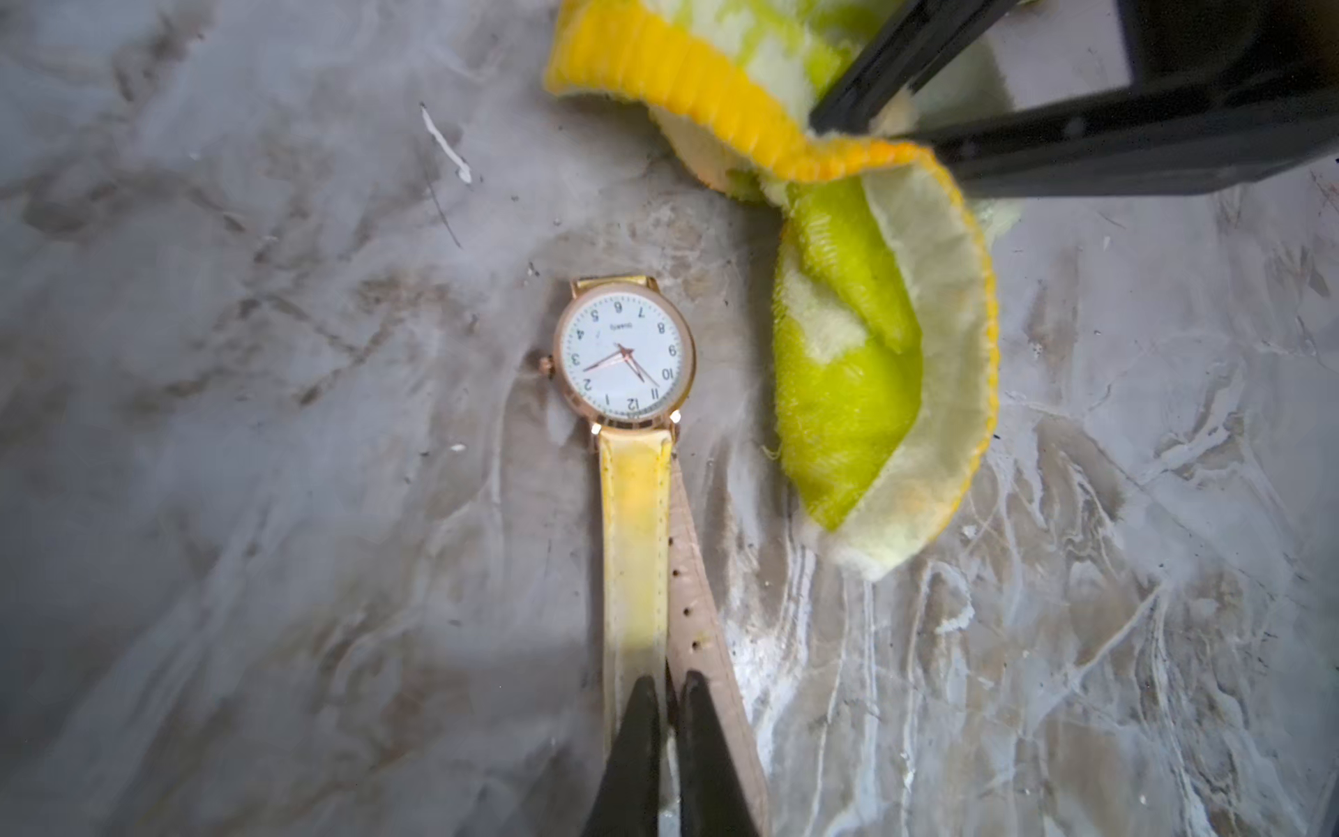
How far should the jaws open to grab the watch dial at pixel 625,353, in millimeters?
26
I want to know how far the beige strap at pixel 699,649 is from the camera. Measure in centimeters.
9.7
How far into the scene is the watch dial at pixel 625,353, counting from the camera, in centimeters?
9.7
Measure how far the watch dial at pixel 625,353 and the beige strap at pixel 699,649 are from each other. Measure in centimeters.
5.9
